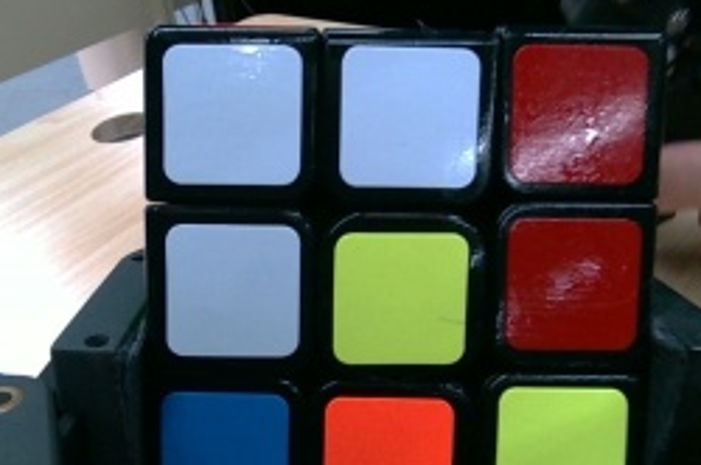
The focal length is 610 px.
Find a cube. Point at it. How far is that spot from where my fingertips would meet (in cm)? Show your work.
Where the fingertips would meet: pixel (358, 285), depth ≈ 11.2 cm
Cube: pixel (399, 275), depth ≈ 7.7 cm
Forward = object depth - fingertip depth = 7.7 - 11.2 = -3.5 cm
Right of the fingertips ≈ 0.2 cm
Down from the fingertips ≈ -0.2 cm
Straight-line distance = √(forward² + right² + down²) = √((-3.5)² + 0.2² + (-0.2)²) = 3.5 cm
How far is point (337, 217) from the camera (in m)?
0.077
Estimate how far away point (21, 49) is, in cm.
154.8
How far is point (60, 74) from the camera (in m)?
2.301
